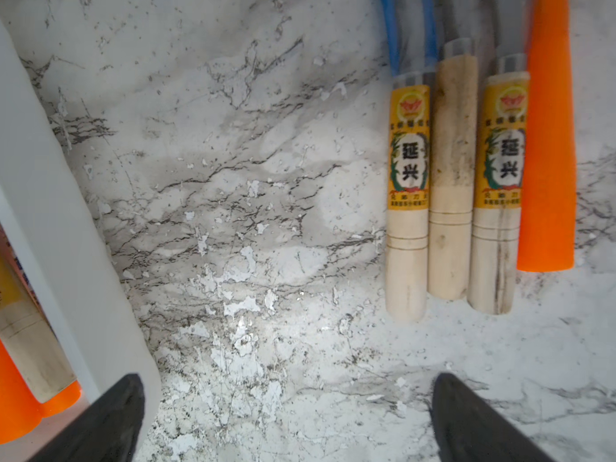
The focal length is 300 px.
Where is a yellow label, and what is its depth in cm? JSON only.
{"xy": [410, 99], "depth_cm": 16.4}
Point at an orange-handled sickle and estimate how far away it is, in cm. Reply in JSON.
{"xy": [547, 236], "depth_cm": 17.1}
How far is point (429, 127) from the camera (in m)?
0.169
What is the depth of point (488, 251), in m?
0.174
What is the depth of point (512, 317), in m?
0.202
